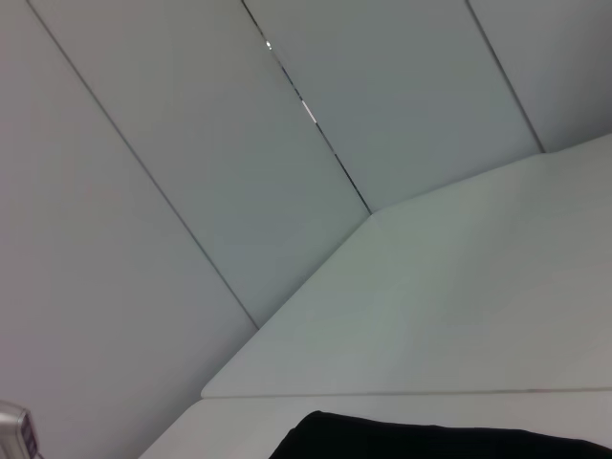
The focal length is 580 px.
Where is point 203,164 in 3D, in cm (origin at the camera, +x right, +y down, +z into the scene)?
(-19.2, -12.0, 102.8)

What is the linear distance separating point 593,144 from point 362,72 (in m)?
0.41

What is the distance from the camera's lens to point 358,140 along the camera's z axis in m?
1.17

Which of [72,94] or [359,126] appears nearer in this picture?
[72,94]

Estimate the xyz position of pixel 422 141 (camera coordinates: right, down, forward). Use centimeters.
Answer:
(21.0, -17.3, 109.8)

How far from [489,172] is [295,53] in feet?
1.42

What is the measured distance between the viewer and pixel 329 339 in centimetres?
81.2

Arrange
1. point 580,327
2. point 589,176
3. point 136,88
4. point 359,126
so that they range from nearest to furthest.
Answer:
point 580,327
point 589,176
point 136,88
point 359,126

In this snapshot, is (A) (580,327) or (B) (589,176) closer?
(A) (580,327)

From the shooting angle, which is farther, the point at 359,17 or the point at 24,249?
the point at 359,17

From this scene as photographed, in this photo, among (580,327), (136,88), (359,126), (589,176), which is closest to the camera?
(580,327)

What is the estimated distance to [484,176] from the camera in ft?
3.46

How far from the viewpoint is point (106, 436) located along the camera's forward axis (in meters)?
0.86

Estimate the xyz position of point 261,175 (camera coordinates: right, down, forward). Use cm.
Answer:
(-9.5, -10.9, 110.4)

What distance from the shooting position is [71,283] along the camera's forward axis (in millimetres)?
861

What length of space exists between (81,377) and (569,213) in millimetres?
709

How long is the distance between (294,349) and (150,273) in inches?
10.67

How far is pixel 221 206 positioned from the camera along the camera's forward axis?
1.04 m

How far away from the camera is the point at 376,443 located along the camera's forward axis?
53.2cm

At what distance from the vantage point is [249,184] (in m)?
1.08

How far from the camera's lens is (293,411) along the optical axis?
2.262 ft

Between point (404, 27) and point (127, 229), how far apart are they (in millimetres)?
567

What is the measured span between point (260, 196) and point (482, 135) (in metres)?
0.42
